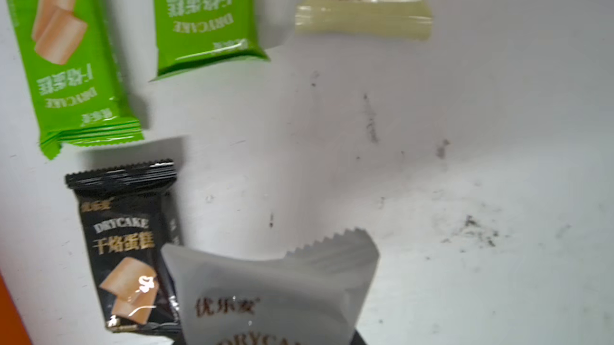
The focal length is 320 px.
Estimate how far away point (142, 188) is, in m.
0.149
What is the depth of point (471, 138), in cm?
13.8
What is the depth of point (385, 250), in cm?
14.8
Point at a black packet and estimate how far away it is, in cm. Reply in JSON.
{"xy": [129, 248], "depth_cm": 15.0}
